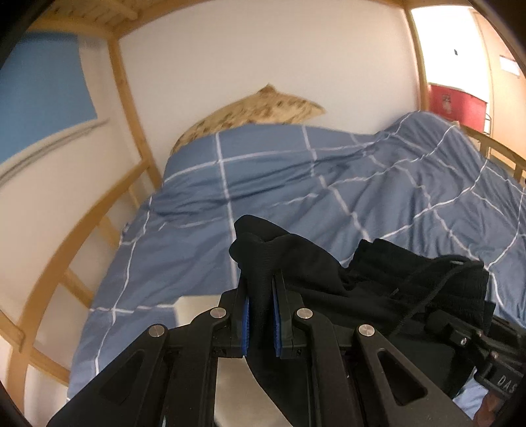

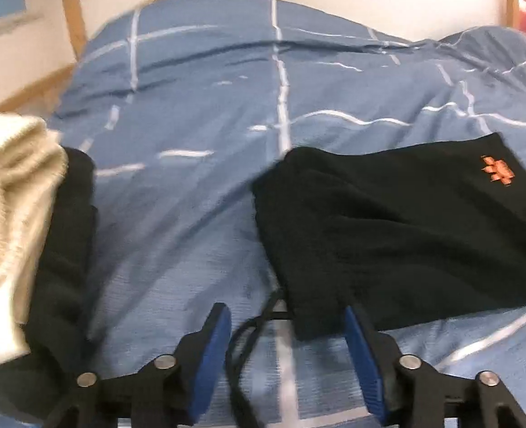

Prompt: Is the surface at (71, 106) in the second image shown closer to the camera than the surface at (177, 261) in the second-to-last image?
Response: Nope.

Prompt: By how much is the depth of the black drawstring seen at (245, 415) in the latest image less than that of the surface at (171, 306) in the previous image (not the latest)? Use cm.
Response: 28.2

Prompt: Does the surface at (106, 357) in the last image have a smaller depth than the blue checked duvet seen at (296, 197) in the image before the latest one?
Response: Yep.

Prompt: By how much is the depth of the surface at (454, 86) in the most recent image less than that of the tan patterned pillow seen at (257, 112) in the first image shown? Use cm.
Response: 33.1

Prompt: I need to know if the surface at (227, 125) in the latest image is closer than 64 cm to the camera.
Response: Yep.

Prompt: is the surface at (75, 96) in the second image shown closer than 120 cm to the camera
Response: Yep.

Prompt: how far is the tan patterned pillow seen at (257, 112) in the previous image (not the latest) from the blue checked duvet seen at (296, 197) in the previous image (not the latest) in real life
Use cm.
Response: 36.6

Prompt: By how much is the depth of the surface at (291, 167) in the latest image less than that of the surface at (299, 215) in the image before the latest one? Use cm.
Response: 33.5

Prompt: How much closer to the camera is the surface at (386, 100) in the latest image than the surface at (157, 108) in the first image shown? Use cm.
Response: 54.6

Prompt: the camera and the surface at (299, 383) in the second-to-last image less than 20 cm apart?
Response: Yep.

